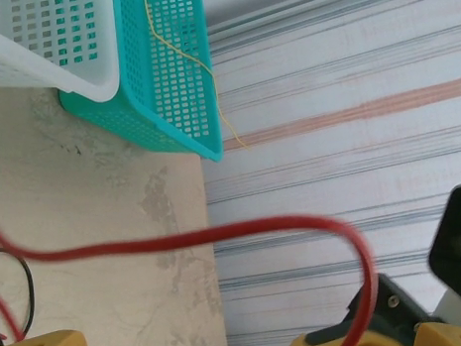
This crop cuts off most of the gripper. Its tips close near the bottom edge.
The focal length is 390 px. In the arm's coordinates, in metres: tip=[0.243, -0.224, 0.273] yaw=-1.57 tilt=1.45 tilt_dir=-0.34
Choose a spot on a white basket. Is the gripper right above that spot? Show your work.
White basket: at (13, 26)
Spot straight below the gripper: left of the image
Offset right in the image ≈ -0.021 m (measured parallel to the ground, though from here the point appears right of the landing spot)
Offset up in the image ≈ 0.320 m
Image right, in the arm's axes = (cos(yaw), sin(yaw)) = (cos(-1.57), sin(-1.57)) = (0.001, -1.000)
Image up, in the arm's axes = (-sin(yaw), cos(yaw)) = (1.000, 0.001)
Move = offset right * image right + offset up * image up = -0.021 * (0.001, -1.000) + 0.320 * (1.000, 0.001) = (0.320, 0.021) m
Target = tip + move = (0.243, -0.224) + (0.320, 0.021) = (0.563, -0.203) m
Length of the move = sqrt(0.320^2 + 0.021^2) = 0.321 m
Lined up (within 0.02 m)? 0.321 >= 0.02, so no
